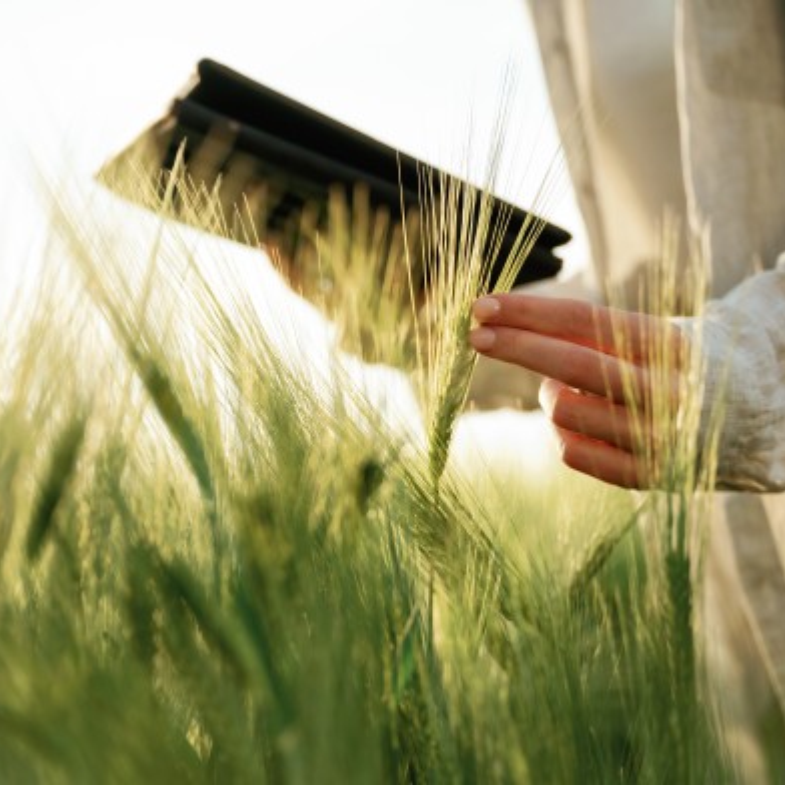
### The green wheat ear seen at <457, 283> — how long is it? Answer in millimeters. Digits only.
139

### Compare the depth of the tablet case and the green wheat ear seen at <457, 283>. Which is farther?
tablet case

